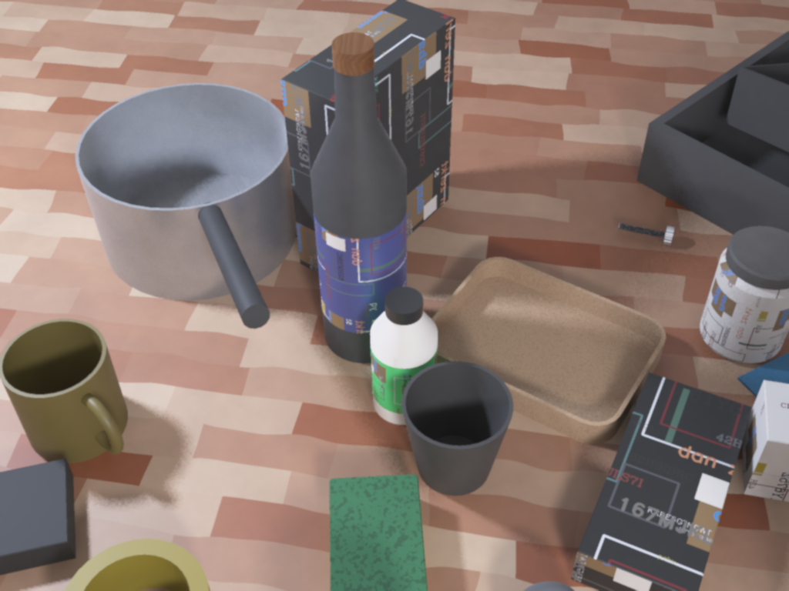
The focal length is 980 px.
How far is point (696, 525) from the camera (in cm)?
70.9
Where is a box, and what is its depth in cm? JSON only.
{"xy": [663, 492], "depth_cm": 73.0}
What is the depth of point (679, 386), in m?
0.801
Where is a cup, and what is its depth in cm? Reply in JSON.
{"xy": [456, 419], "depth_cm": 80.2}
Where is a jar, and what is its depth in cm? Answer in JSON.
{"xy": [750, 296], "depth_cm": 81.2}
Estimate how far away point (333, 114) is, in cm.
80.2
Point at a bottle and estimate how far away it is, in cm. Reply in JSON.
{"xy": [357, 206], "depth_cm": 74.5}
